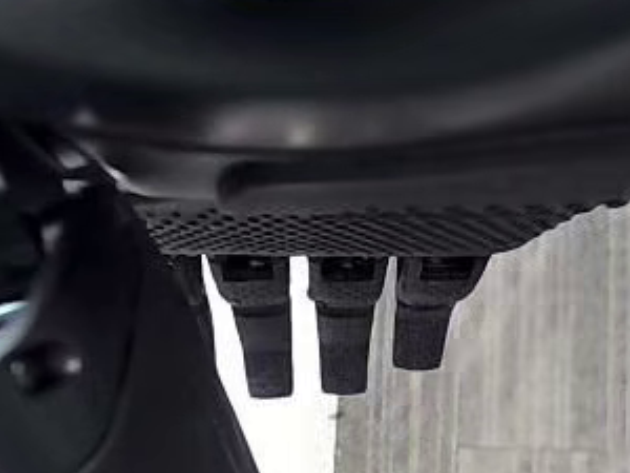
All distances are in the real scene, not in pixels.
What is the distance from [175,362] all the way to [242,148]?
0.067 feet

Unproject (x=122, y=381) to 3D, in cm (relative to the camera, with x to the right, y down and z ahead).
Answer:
(-1.6, 1.2, 5.2)

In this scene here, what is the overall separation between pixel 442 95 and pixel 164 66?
0.073 ft

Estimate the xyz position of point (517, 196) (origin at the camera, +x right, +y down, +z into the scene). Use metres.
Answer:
(0.021, -0.004, 0.068)

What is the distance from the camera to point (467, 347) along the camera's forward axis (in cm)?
68.8

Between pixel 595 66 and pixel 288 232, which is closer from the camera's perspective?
pixel 595 66

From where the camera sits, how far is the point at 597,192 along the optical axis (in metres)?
0.067

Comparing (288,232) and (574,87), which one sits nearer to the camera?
(574,87)

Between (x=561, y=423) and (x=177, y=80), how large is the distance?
0.649 meters

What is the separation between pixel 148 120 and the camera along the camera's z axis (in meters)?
0.056

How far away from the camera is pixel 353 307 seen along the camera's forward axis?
0.503 ft

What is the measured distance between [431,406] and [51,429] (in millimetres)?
693

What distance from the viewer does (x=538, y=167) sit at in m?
0.062

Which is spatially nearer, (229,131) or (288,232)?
(229,131)

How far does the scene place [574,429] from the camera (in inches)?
23.89

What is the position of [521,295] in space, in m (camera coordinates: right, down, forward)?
(0.217, 0.064, 0.666)

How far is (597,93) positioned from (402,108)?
17 millimetres

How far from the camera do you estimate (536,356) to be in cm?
64.4

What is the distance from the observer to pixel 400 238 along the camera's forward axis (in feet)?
0.341

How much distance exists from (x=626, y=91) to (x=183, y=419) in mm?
48

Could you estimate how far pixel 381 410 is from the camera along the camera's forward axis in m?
0.729
